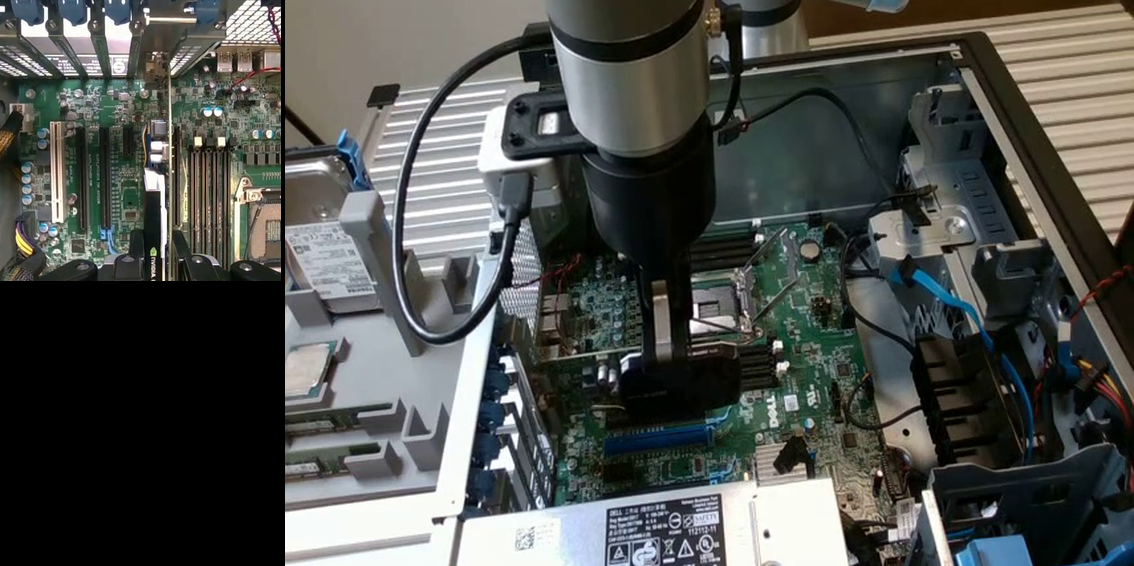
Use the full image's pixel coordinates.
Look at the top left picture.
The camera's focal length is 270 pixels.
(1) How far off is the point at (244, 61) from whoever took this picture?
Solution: 0.232 meters
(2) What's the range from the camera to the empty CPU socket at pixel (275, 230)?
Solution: 0.255 meters
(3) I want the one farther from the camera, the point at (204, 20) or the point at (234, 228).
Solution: the point at (234, 228)
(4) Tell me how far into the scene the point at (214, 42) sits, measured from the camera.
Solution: 0.144 meters
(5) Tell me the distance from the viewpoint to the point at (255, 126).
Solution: 0.252 meters
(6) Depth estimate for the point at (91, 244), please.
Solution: 0.244 meters
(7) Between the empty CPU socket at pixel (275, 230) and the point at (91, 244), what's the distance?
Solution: 0.172 meters
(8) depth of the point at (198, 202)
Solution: 0.249 meters
